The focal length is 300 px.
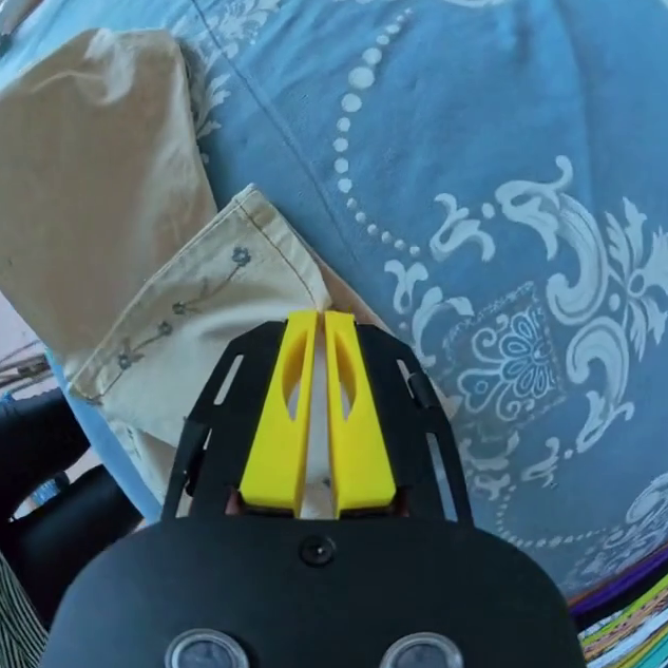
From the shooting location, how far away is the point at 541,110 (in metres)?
0.133

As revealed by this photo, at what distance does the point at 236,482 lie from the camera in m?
0.061

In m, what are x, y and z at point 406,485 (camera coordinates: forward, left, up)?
(0.063, -0.017, -0.036)

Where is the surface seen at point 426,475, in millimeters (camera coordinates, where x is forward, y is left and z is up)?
(65, -23, -34)

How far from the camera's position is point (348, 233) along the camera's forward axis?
179 millimetres

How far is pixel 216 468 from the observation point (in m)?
0.063

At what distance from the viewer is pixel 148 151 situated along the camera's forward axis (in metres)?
0.173

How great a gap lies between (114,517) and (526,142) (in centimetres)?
68.2

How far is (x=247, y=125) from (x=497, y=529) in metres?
0.392

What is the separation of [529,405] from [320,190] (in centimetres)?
20.8

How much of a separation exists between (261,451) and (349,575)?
0.036m

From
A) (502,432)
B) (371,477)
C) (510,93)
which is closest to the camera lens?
(371,477)

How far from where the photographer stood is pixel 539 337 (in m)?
0.172

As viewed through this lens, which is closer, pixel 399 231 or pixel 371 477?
pixel 371 477

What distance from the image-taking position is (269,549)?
0.045m

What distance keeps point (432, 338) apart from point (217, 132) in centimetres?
21.1

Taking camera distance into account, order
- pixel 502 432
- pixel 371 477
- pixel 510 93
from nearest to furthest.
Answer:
pixel 371 477 → pixel 510 93 → pixel 502 432

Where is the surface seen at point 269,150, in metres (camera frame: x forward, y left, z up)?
(0.174, 0.042, 0.124)

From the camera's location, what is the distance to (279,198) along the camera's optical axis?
0.181m

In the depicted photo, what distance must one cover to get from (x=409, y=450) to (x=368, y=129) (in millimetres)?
182

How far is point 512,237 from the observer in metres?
0.161

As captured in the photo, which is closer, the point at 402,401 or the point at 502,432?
the point at 402,401
